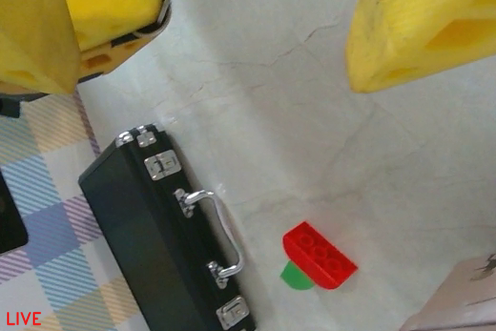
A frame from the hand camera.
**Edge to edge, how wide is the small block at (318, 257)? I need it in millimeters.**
Roughly 35 mm.

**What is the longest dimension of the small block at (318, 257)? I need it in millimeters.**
Roughly 63 mm.

